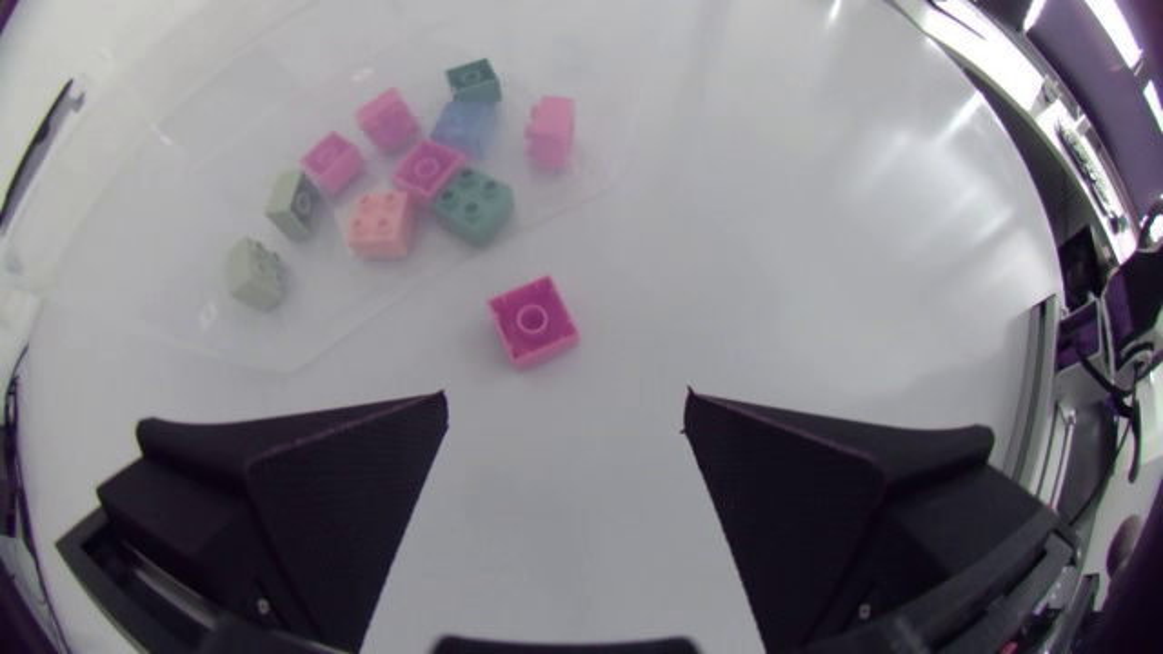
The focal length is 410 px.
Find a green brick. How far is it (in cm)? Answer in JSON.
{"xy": [475, 198], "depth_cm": 20.5}
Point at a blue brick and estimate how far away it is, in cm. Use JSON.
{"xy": [466, 124], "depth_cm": 22.8}
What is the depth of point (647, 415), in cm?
18.5
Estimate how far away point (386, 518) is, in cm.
7.2
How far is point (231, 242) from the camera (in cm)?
22.4
